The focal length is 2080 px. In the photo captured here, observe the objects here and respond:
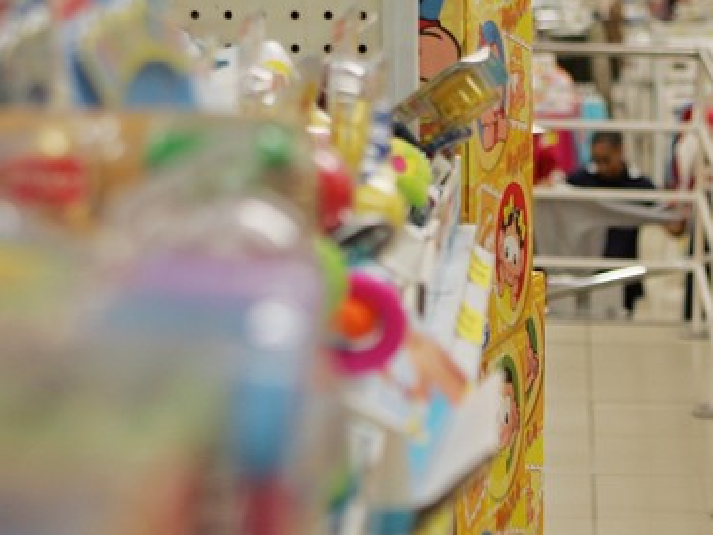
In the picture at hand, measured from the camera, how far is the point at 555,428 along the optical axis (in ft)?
22.4

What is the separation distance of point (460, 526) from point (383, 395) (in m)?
1.47

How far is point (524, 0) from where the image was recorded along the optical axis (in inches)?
139

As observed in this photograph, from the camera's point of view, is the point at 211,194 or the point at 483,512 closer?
the point at 211,194

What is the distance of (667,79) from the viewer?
11108mm

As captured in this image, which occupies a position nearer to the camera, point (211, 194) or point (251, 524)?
point (251, 524)

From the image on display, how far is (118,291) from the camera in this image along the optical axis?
2.53 feet

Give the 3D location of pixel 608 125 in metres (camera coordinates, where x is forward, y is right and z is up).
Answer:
(7.10, 0.87, 0.49)

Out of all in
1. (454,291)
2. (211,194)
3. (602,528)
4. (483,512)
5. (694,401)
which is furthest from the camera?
(694,401)

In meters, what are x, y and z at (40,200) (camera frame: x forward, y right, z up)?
(0.97, -0.15, 0.03)

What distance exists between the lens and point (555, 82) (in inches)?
393

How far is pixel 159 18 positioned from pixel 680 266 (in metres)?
6.29

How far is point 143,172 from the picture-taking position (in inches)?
39.9

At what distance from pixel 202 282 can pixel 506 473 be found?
2.39 metres

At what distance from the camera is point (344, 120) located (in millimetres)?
1527

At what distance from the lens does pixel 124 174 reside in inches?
40.1

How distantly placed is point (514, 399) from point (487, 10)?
2.01 feet

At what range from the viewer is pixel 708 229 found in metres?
6.92

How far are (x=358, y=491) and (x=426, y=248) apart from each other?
0.51 metres

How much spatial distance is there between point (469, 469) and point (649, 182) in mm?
8713

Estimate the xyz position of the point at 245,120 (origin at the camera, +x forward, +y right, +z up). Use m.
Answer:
(1.11, -0.06, 0.08)

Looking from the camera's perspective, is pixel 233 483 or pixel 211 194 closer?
pixel 233 483

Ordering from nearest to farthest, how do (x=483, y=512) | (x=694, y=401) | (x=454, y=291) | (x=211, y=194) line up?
(x=211, y=194)
(x=454, y=291)
(x=483, y=512)
(x=694, y=401)
